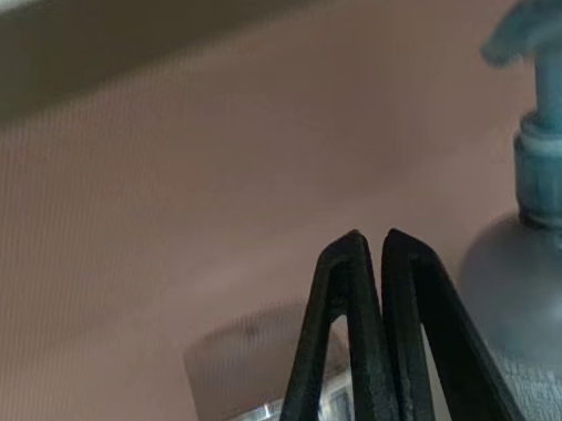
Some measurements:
> what is distance of the point at x=115, y=205 to the camera
(in centimetres) Leave out the unit.
24.4
> Tell me the distance from the camera to the point at x=110, y=352. (in centimetres) Leave out the unit.
26.2
> Quick one: depth of the point at x=100, y=117 (centimetres)? Leave out the unit.
23.1
